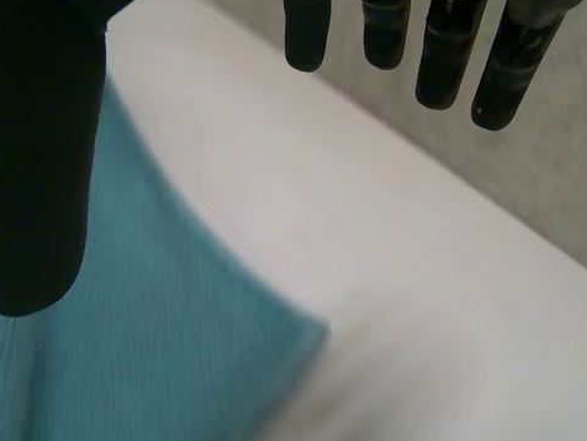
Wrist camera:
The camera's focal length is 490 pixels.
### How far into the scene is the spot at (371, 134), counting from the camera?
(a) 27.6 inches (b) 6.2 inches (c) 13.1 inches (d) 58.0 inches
(a) 27.6 inches

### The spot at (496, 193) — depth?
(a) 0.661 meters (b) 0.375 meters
(a) 0.661 meters

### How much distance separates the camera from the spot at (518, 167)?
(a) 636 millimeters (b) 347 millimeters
(a) 636 millimeters

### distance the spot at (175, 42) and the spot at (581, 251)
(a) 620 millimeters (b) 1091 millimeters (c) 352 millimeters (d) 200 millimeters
(a) 620 millimeters

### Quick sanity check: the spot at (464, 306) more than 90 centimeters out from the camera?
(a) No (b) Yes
(a) No

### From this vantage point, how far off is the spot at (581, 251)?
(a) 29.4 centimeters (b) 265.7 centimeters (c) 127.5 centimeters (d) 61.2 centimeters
(d) 61.2 centimeters

